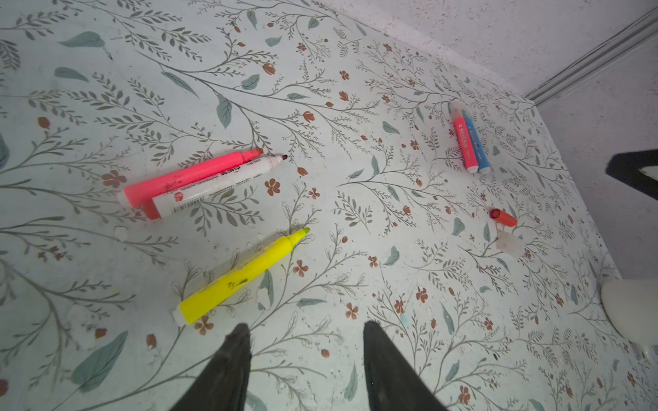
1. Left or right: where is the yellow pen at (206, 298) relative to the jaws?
Left
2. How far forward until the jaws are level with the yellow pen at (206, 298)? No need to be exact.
Approximately 6 cm
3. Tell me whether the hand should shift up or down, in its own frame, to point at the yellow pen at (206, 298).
Down
